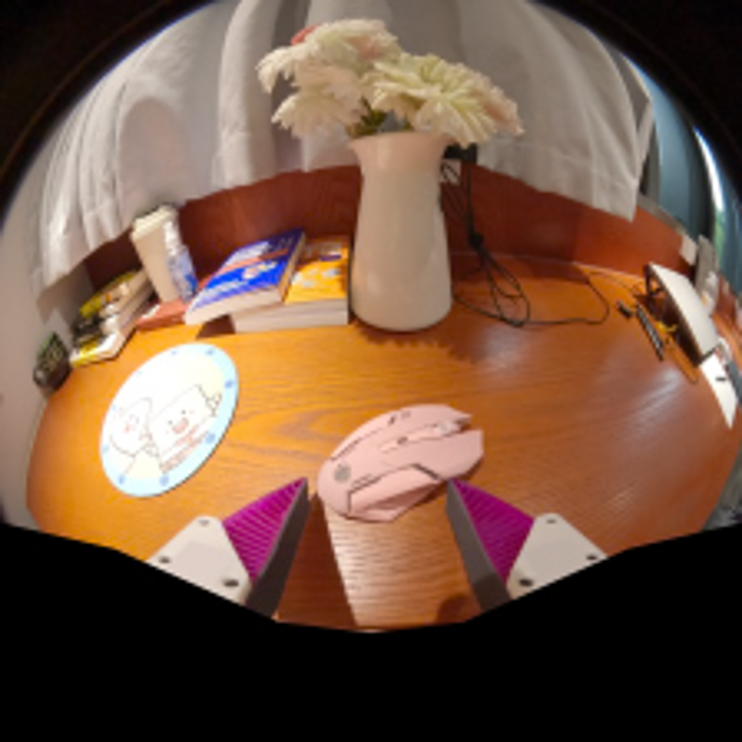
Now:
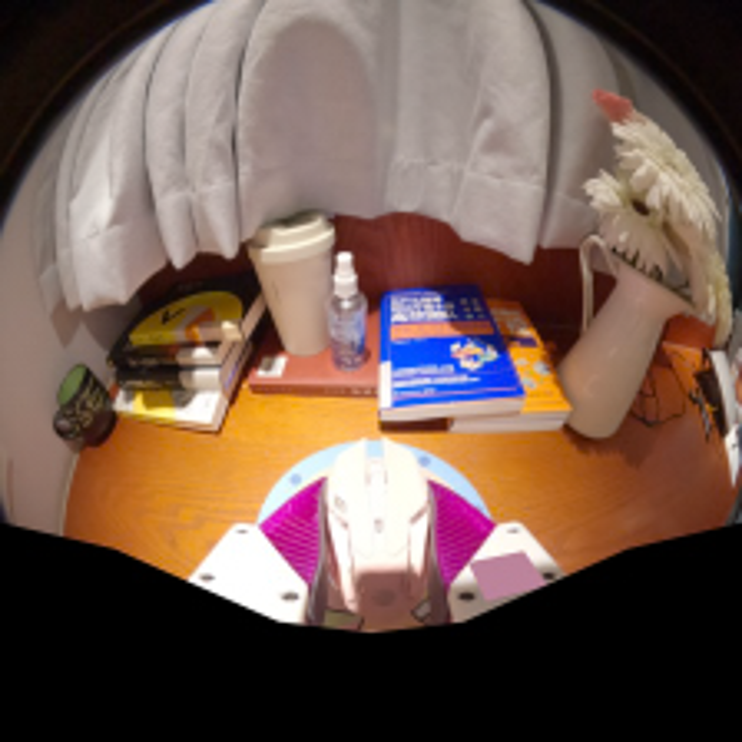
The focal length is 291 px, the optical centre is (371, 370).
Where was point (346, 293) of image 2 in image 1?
[172, 245]
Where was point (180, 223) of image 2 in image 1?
[92, 228]
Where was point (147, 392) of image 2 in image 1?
[87, 344]
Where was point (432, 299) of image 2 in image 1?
[260, 245]
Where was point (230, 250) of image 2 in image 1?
[112, 236]
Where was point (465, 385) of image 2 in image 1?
[238, 289]
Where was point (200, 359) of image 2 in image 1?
[109, 311]
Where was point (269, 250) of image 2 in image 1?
[135, 232]
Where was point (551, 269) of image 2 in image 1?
hidden
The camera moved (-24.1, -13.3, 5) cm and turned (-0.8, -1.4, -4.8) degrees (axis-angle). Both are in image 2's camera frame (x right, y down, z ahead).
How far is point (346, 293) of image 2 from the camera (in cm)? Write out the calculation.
Match in image 1: (172, 245)
Lens distortion: too large to triangulate
Estimated depth: about 26.7 cm
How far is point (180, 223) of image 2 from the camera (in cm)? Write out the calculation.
Match in image 1: (92, 228)
Lens distortion: too large to triangulate
Estimated depth: about 17.2 cm
